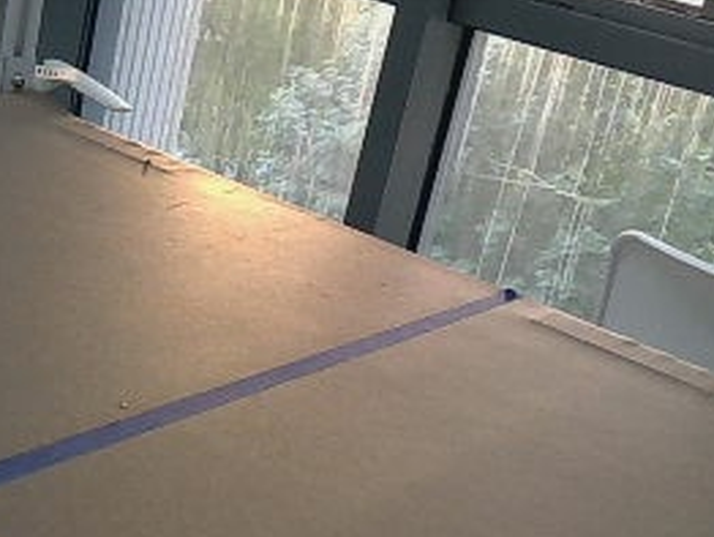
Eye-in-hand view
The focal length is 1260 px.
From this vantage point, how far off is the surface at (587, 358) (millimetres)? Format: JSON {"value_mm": 599}
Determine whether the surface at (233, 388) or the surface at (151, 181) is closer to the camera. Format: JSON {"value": "surface at (233, 388)"}
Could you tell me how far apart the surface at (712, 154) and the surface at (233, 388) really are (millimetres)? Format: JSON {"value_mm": 1745}
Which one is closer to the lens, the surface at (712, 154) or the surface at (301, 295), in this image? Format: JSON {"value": "surface at (301, 295)"}
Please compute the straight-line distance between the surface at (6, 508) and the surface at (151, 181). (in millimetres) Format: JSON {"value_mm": 382}
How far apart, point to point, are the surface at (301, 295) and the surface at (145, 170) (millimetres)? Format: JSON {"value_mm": 186}
